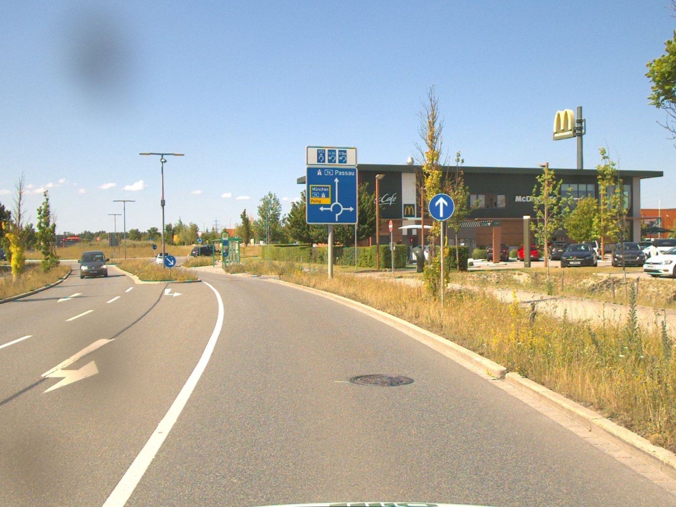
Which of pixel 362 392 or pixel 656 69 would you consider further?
pixel 362 392

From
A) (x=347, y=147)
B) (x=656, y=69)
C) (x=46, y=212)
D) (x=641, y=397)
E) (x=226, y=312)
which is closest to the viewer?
(x=641, y=397)

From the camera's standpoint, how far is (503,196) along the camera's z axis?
76687mm

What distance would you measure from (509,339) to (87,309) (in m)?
14.0

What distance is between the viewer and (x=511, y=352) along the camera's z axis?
28.5 ft

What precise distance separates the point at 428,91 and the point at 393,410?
11.7m

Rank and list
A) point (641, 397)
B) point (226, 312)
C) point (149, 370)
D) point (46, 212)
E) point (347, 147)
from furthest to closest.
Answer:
point (46, 212) → point (347, 147) → point (226, 312) → point (149, 370) → point (641, 397)

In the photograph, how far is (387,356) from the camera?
32.5 ft

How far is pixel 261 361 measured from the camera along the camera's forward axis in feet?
31.8

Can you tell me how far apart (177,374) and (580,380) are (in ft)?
15.7

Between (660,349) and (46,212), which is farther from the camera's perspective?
(46,212)

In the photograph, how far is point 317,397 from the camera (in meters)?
7.20

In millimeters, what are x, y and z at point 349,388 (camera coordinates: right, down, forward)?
(132, 1439, 7670)

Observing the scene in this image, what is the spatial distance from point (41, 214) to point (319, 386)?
48.8m

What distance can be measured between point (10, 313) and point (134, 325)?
22.3 feet

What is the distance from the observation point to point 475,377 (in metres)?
8.24

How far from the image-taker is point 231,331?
1333 cm

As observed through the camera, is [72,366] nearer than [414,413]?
No

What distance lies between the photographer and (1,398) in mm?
7273

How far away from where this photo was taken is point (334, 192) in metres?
32.5

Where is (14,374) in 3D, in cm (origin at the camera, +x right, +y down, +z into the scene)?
(-417, 149, 887)

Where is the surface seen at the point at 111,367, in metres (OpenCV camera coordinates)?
(-3.05, 1.46, 9.22)

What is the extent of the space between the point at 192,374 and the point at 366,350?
3.05 metres
